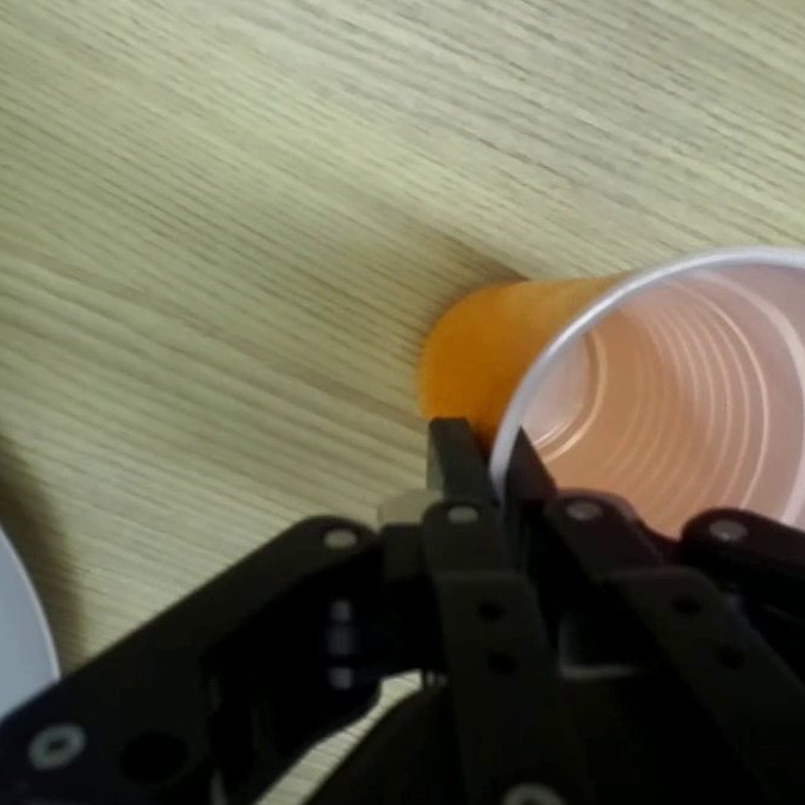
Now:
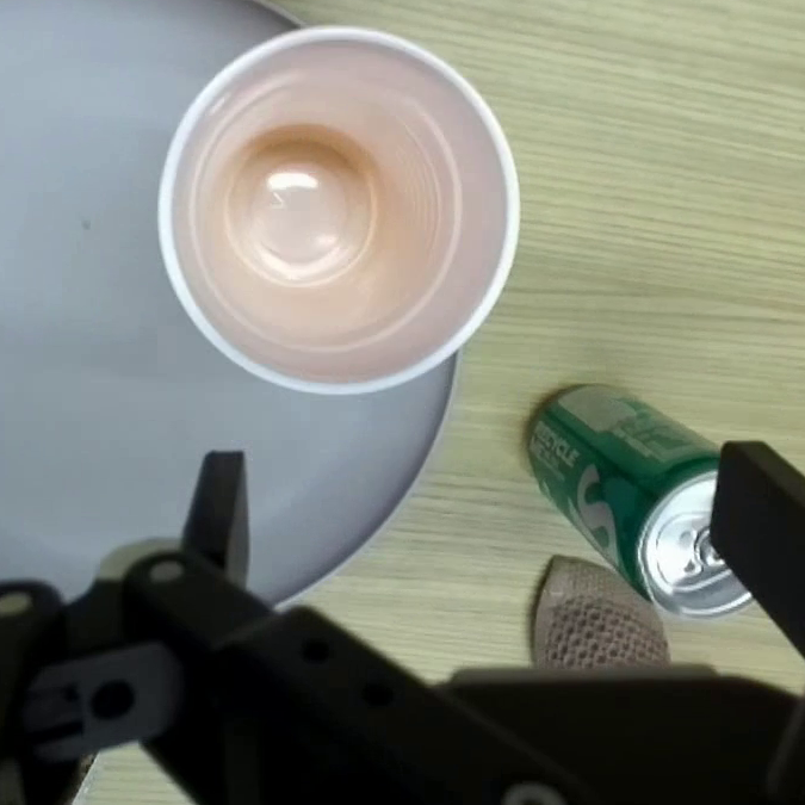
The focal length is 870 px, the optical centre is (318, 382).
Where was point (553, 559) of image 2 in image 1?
out of view
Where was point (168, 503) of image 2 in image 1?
out of view
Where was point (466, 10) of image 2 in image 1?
[144, 437]
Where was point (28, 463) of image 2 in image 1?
out of view
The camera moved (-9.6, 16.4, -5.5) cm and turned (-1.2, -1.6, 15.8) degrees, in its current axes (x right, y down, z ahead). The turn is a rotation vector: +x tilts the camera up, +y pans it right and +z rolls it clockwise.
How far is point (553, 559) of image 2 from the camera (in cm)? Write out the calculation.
Match in image 1: out of view, so can't triangulate
Depth ≈ 39.7 cm
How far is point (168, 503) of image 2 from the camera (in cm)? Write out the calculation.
Match in image 1: out of view, so can't triangulate
Depth ≈ 36.5 cm
